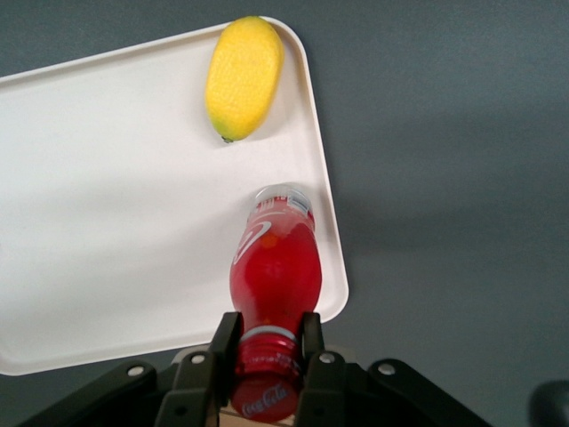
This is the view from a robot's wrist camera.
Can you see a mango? Yes.
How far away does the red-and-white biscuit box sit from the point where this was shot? No red-and-white biscuit box in view, so I can't say.
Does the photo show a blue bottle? No.
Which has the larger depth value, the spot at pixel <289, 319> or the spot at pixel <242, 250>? The more distant is the spot at pixel <242, 250>.
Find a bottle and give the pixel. <276, 268>
